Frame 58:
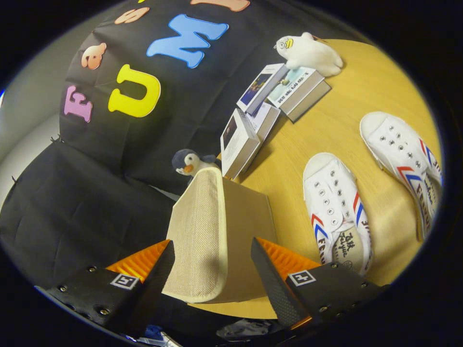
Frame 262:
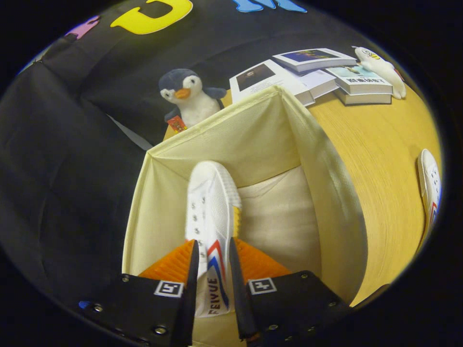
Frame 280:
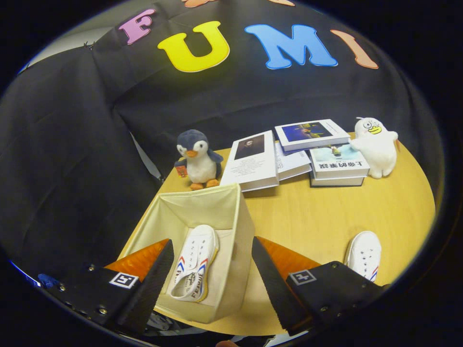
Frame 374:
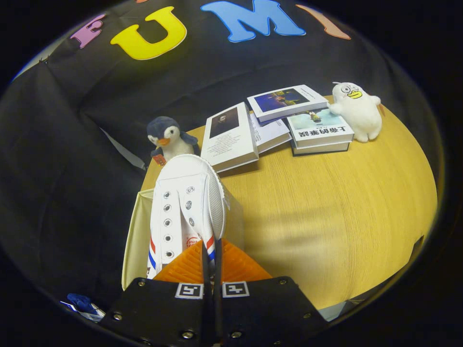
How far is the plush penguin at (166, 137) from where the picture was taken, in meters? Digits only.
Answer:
0.418
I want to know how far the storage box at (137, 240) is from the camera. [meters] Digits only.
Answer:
0.253
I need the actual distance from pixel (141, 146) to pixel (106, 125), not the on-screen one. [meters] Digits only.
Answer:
0.296
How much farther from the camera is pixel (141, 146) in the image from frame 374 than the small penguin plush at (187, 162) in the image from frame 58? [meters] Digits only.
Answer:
0.349
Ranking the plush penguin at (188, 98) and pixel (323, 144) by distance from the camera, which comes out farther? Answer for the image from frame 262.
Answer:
plush penguin at (188, 98)
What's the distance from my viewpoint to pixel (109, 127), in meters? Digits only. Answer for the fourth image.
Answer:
0.705
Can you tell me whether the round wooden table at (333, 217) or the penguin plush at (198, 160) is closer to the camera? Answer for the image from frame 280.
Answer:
round wooden table
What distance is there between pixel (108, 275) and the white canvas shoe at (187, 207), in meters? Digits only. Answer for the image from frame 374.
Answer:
0.898
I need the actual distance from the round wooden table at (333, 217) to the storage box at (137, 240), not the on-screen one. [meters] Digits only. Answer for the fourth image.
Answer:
0.418
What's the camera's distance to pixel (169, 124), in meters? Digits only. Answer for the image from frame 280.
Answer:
0.794
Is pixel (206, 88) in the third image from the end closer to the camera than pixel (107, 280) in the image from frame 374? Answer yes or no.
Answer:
Yes.
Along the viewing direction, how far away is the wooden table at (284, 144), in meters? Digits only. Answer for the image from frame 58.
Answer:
0.392
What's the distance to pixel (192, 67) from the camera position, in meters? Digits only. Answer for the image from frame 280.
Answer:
0.566
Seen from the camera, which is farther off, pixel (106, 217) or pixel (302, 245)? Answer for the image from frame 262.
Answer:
pixel (106, 217)
